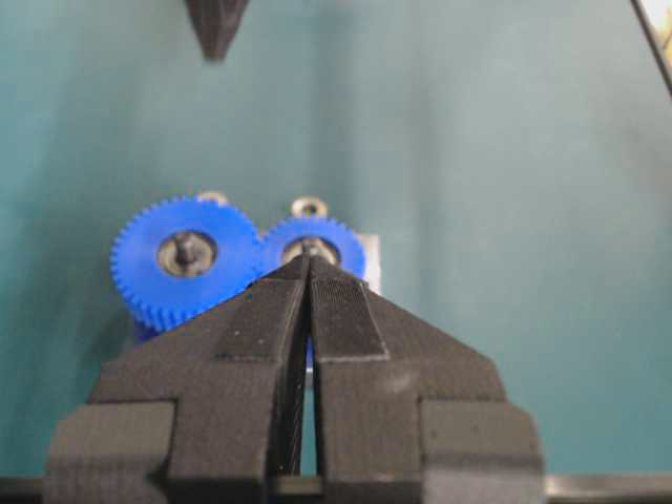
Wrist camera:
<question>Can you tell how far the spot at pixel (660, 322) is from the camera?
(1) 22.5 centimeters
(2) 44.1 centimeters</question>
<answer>2</answer>
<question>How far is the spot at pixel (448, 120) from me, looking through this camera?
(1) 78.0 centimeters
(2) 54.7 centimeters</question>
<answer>2</answer>
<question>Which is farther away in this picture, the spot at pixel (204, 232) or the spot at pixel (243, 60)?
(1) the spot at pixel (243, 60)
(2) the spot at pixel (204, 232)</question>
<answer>1</answer>
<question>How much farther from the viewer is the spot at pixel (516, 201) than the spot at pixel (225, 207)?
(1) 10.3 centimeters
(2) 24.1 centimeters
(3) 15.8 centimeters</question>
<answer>1</answer>
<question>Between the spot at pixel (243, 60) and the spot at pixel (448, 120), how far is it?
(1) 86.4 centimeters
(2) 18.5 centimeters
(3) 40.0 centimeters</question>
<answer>2</answer>
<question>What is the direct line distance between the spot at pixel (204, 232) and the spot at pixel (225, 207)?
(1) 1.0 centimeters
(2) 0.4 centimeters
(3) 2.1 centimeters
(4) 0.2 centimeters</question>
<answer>3</answer>
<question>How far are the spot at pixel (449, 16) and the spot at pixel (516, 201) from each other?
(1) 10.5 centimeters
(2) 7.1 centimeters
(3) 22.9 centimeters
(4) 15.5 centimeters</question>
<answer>3</answer>
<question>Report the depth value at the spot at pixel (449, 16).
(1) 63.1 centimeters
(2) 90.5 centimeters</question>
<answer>1</answer>
